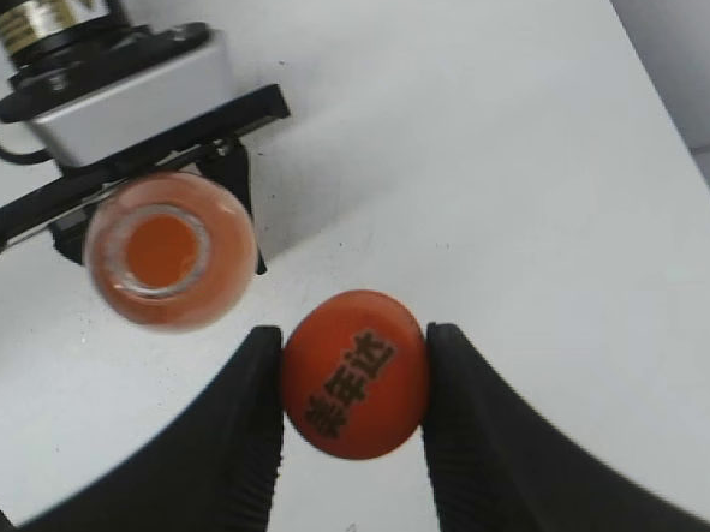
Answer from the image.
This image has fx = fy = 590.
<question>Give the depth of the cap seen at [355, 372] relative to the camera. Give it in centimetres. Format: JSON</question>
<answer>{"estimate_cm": 10.7}</answer>
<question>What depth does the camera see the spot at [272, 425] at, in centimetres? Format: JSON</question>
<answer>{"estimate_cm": 10.4}</answer>
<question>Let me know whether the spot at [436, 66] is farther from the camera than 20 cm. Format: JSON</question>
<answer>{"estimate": true}</answer>
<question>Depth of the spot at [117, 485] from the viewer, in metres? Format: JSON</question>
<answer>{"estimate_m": 0.070}</answer>
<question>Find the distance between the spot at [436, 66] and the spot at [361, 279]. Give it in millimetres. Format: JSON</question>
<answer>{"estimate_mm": 164}</answer>
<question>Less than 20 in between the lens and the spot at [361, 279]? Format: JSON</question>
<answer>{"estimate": true}</answer>
